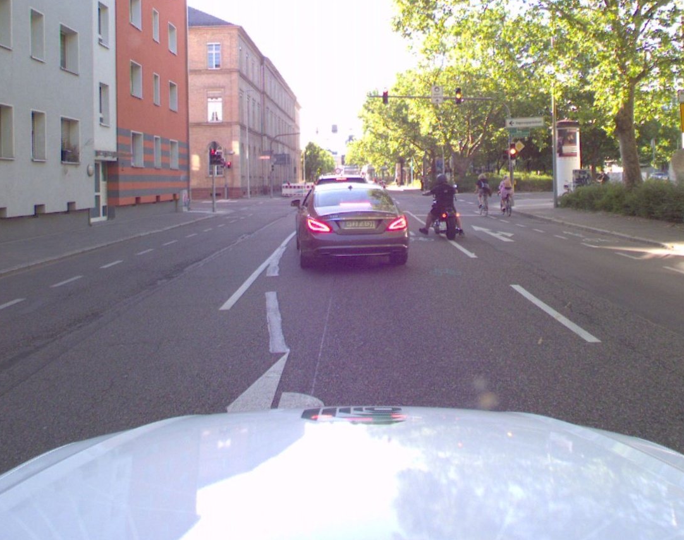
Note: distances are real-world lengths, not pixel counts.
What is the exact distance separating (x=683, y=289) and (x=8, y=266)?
11.4 m

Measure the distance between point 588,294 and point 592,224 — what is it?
434 inches

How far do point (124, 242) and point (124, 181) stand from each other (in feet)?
22.8

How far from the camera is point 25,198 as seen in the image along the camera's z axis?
15856 millimetres

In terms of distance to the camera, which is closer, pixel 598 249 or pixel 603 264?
pixel 603 264

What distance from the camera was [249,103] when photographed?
172ft

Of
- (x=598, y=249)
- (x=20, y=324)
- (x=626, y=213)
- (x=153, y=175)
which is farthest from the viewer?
(x=153, y=175)

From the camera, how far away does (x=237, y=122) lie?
155 feet

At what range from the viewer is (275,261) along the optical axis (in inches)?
457

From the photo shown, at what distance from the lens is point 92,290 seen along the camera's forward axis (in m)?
9.09

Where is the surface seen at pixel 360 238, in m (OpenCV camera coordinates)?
(0.28, -0.53, 9.71)

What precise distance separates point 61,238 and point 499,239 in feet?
37.5

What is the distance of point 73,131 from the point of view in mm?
18718

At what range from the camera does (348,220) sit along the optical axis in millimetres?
9790

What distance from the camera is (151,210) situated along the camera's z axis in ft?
85.9

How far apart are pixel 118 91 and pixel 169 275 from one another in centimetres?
1408

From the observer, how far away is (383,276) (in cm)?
952

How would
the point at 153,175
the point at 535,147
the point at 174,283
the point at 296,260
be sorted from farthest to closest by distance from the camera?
the point at 535,147 → the point at 153,175 → the point at 296,260 → the point at 174,283

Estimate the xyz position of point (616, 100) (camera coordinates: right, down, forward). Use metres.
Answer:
(9.78, -5.99, 21.12)

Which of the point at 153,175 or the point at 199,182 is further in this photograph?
the point at 199,182

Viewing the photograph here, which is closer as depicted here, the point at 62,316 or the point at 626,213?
the point at 62,316

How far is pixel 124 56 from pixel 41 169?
765 cm

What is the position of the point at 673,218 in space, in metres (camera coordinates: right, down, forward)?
(9.22, -1.47, 17.00)
